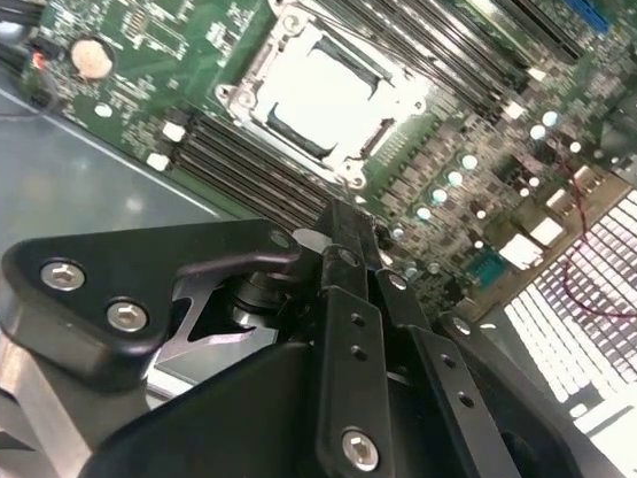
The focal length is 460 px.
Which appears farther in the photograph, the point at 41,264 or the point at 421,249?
the point at 421,249

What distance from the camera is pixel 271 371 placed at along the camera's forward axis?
0.265 ft

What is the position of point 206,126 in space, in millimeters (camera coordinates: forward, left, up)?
(262, 65, 64)

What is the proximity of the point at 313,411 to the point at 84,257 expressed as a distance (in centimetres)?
4.7

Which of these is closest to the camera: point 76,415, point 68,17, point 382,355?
point 76,415

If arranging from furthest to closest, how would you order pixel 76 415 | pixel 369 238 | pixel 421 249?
pixel 421 249, pixel 369 238, pixel 76 415

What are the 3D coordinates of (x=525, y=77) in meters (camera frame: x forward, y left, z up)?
(0.249, -0.112, 0.088)

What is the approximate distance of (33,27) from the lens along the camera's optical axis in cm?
24.6

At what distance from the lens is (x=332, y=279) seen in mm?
111

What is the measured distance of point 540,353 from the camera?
0.25 meters

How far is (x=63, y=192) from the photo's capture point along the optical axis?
0.900ft

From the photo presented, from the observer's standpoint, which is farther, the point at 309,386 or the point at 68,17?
the point at 68,17

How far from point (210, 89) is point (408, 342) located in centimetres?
20.5

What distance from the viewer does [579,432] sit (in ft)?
0.31

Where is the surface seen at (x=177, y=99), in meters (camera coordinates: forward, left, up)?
(0.258, 0.080, 0.079)

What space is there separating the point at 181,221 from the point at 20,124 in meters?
0.10

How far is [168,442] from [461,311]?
273 millimetres

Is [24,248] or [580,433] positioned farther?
[580,433]

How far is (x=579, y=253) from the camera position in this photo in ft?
0.86

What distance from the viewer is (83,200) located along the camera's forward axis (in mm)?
277

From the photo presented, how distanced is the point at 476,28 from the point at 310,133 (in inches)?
4.11

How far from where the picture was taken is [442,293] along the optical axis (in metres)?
0.33
